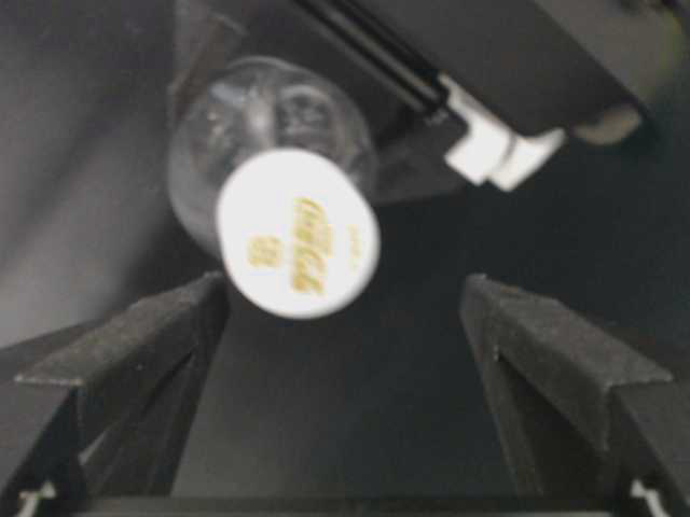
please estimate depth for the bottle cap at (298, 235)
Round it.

It's 15 cm away.

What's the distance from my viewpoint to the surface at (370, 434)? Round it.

Close to 38 cm.

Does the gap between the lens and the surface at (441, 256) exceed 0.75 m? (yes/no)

No

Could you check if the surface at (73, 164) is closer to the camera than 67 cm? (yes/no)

Yes

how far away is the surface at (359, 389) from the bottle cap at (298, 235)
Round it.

I'd say 24 cm.

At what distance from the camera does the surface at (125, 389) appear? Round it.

10 cm from the camera.

